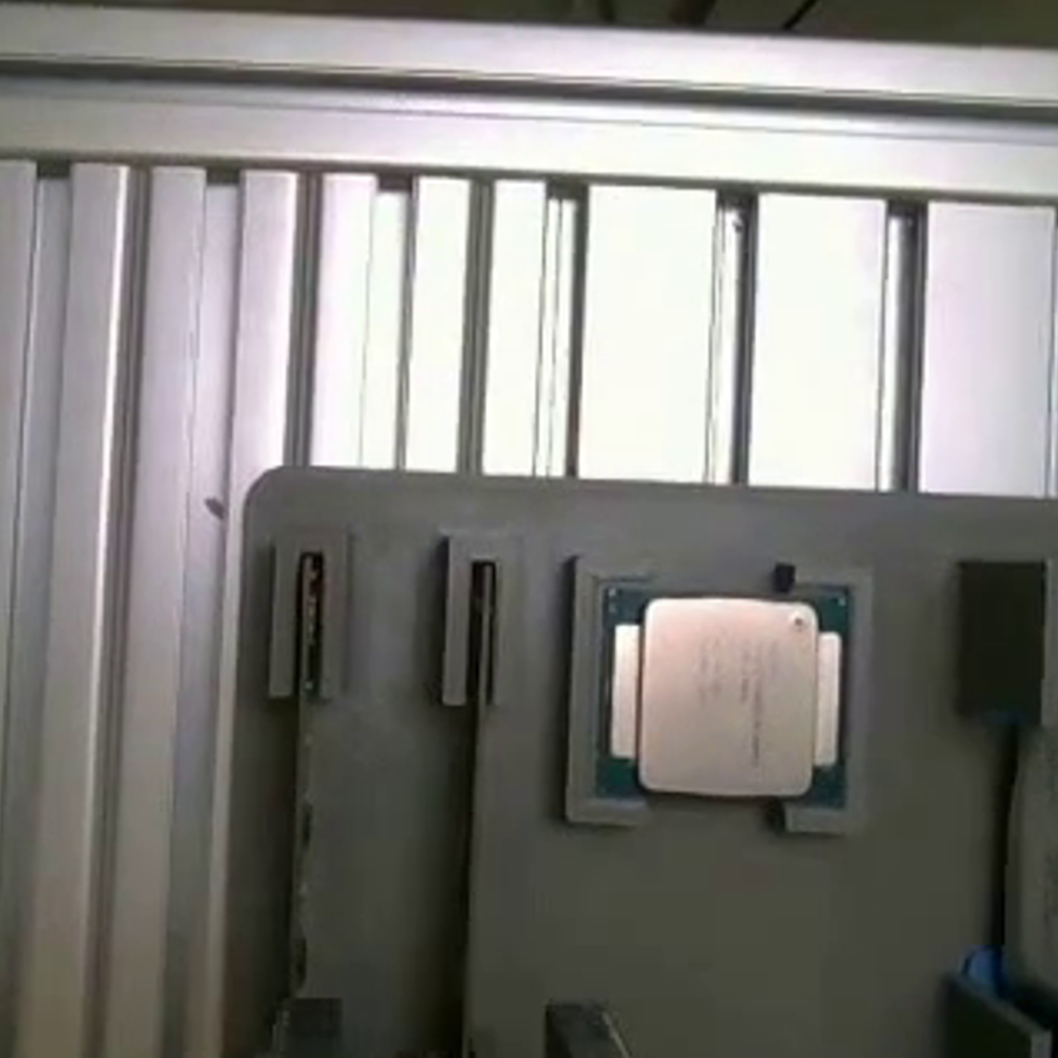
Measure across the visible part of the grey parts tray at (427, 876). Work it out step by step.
Physical span ≈ 17.2 cm
Edges: (231, 884), (995, 916)
Span in the image = √((995 − 231)² + (916 − 884)²) = 765 px
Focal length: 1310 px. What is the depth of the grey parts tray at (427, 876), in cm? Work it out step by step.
Depth = focal length × physical span / span in the image = 1310 × 17.2 / 765 = 29.5 cm
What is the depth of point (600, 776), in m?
0.283
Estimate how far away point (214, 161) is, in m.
0.308
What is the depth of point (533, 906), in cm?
29.2
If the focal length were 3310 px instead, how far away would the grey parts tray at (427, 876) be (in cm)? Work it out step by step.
Depth = focal length × physical span / span in the image = 3310 × 17.2 / 765 = 74.4 cm
